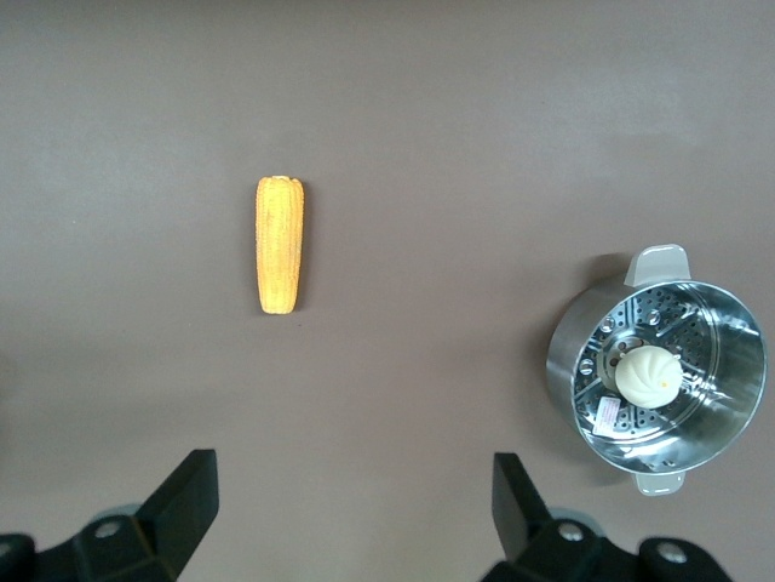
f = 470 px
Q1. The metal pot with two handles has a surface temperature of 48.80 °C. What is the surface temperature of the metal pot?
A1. 48.80 °C

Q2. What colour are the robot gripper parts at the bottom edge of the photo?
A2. Black

Q3. Could you tell me the side and height adjustment to line the gripper up with the corn near x=280, y=246? Roughly is fine. Answer in a sentence.
A3. It needs 10 cm to the left and 7 cm up.

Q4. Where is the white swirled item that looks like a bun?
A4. It is inside the metal steamer pot with holes in its base.

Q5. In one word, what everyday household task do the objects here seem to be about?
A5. Cooking

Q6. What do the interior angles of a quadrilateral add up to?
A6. 360 degrees

Q7. What's the approach-axis offset to the corn near x=280, y=246 from the fingertips? Roughly is fine. Answer in a sentence.
A7. It's 35 cm.

